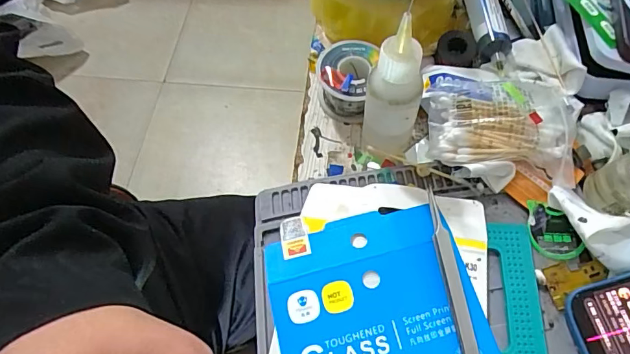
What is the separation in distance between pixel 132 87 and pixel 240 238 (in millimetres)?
921

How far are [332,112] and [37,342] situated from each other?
21.6cm

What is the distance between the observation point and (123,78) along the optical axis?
1.296 metres

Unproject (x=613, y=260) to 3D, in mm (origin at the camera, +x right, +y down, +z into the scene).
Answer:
(177, 50, 243)

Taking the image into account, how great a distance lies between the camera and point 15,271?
20.6 centimetres

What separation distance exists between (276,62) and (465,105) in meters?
1.070

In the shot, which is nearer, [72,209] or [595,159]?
[72,209]

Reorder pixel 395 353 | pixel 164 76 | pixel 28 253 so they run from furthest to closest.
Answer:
pixel 164 76
pixel 395 353
pixel 28 253

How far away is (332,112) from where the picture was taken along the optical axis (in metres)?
0.329

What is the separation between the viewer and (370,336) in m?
0.243

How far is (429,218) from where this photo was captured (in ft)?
0.897

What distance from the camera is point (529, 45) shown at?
1.073 feet

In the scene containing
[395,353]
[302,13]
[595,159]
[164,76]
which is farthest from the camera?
[302,13]

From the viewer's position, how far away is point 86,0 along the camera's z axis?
55.64 inches

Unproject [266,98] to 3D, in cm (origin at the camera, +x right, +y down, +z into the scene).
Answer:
(-13.0, -22.2, 126.3)

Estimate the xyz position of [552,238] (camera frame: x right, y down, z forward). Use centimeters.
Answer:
(15.3, 4.0, 26.9)

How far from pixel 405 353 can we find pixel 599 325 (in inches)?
4.44

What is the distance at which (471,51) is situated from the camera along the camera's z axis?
0.327 m

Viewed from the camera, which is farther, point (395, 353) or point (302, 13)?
point (302, 13)

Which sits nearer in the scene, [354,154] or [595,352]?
[595,352]

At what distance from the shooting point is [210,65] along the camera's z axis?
1309 millimetres

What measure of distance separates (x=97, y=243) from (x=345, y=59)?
0.193 m

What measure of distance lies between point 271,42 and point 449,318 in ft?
3.958
